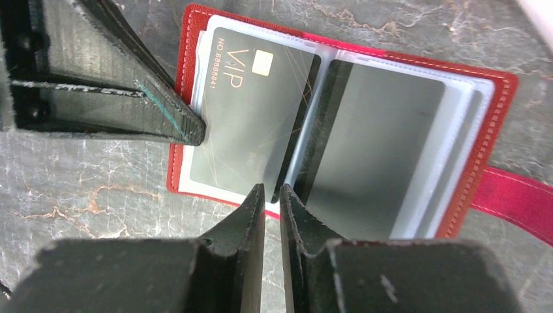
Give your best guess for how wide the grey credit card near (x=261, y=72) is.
Approx. 5.3 cm
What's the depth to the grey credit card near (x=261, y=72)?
Approx. 14.5 cm
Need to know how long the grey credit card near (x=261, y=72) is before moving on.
Approx. 8.5 cm
